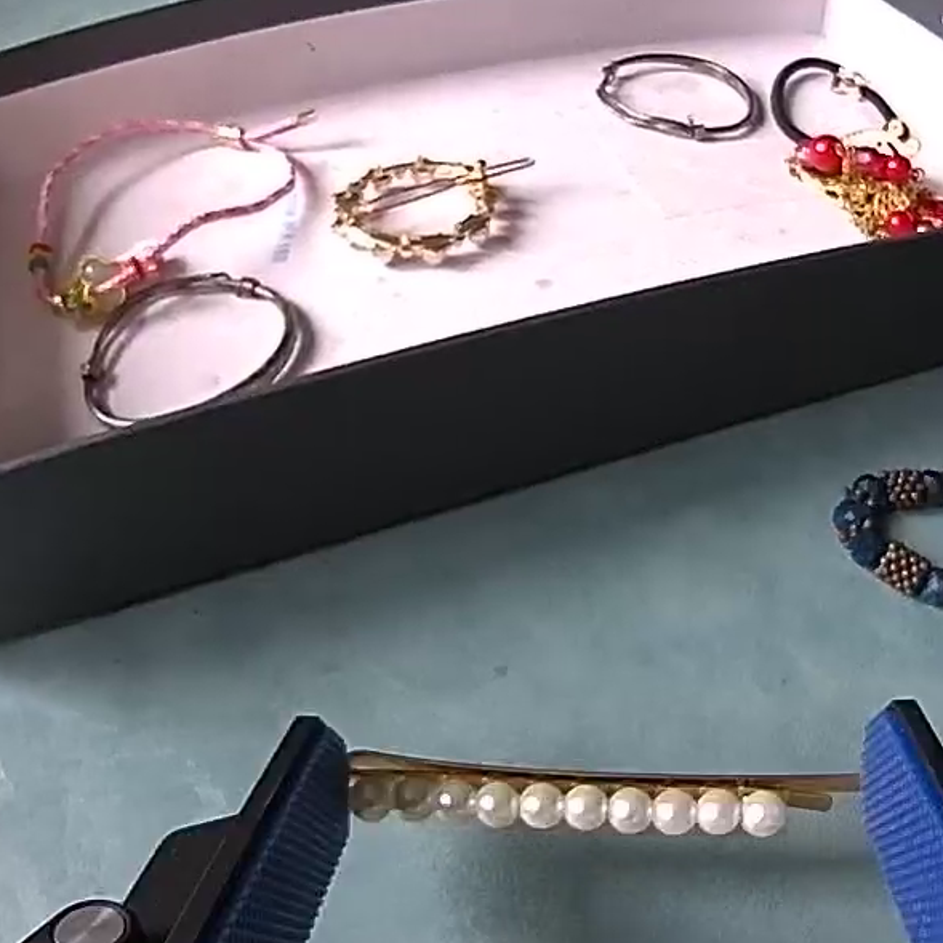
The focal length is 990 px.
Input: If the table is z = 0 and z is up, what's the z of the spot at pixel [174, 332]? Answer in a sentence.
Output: Relative to the table, the height of the spot at pixel [174, 332] is 0.0 cm.
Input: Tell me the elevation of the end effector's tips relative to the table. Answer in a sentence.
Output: To bring its tips level with the table, the hand must descend 1.7 cm.
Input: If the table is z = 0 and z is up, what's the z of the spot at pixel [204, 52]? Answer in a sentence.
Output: Relative to the table, the height of the spot at pixel [204, 52] is 2.4 cm.
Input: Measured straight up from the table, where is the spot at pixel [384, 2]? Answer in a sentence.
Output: The spot at pixel [384, 2] is 2.8 cm above the table.
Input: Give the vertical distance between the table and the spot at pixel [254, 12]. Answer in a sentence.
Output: Measured up from the table, the spot at pixel [254, 12] is at 3.3 cm.
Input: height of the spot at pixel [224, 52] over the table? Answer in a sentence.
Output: Relative to the table, the height of the spot at pixel [224, 52] is 2.3 cm.
